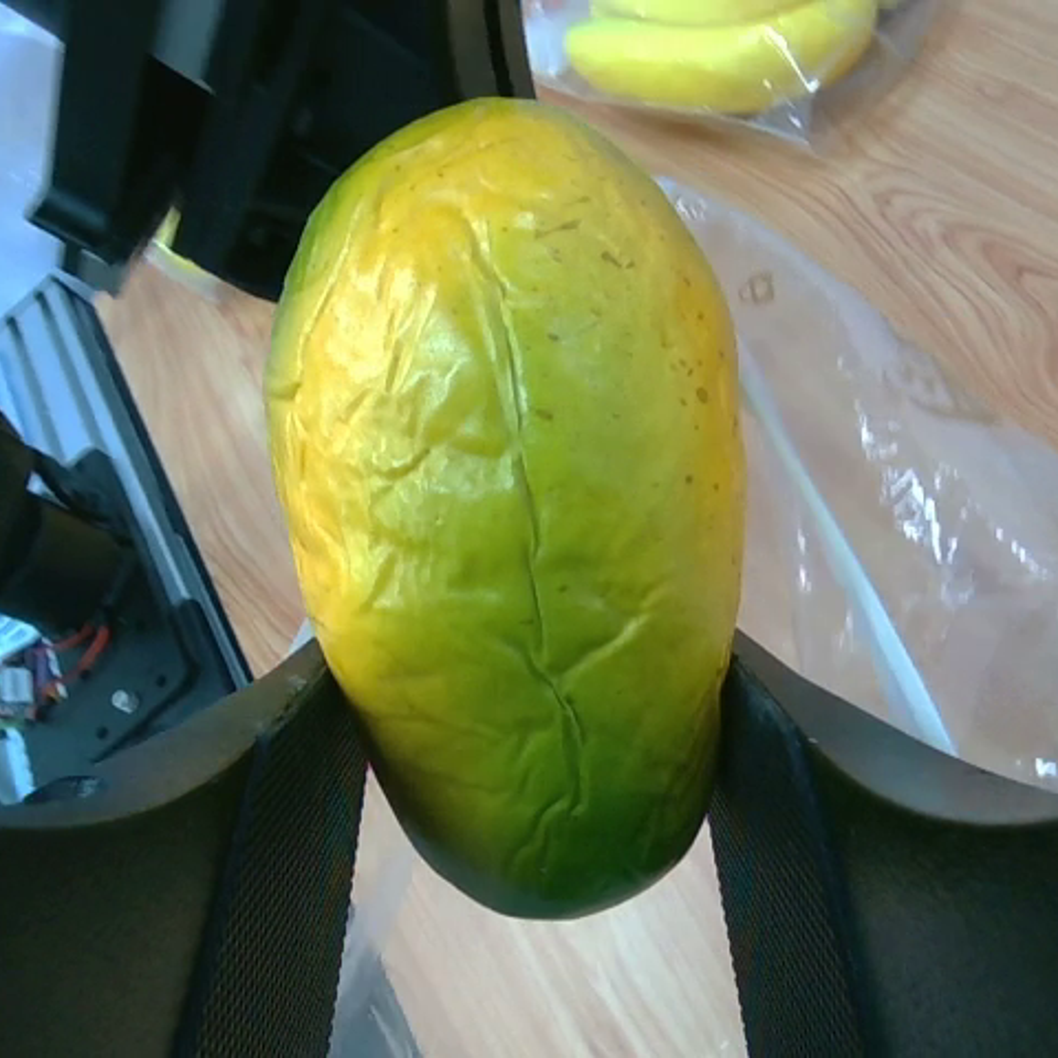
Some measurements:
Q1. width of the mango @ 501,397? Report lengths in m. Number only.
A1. 0.055

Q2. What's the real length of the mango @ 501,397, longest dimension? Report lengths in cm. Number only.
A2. 9.9

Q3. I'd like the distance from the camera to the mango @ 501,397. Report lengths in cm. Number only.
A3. 8.9

